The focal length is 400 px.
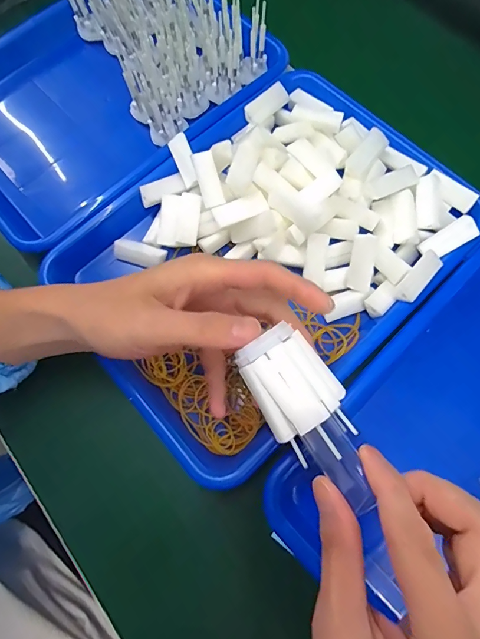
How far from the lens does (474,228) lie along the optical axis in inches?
12.36

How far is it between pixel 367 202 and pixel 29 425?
473 mm

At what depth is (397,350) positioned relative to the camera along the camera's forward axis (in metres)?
0.304

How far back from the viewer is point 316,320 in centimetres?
33.4

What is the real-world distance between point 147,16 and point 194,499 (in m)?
0.585

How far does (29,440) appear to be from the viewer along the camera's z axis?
1.674 feet

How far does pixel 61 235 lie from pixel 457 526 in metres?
0.344

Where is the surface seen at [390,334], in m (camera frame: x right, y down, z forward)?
(0.117, 0.011, 0.308)

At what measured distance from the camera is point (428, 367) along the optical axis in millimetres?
339

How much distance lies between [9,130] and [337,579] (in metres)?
0.480

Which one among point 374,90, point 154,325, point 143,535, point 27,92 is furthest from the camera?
point 374,90

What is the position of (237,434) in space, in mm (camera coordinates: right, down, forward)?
(-2, 87, 311)

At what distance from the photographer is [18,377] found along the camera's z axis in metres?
0.319

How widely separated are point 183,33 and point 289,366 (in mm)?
397

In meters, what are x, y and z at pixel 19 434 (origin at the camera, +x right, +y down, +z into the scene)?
(-0.270, 0.139, 0.503)

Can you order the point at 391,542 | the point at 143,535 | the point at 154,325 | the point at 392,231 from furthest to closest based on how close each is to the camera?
the point at 143,535 > the point at 392,231 > the point at 154,325 > the point at 391,542

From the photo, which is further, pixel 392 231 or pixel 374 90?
pixel 374 90

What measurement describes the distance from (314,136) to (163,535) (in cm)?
49.3

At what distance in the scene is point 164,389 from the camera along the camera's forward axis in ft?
1.060

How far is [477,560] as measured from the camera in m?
0.169

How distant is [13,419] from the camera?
1.650ft

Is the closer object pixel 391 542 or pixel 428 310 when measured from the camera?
pixel 391 542

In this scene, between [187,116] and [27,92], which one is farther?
[27,92]
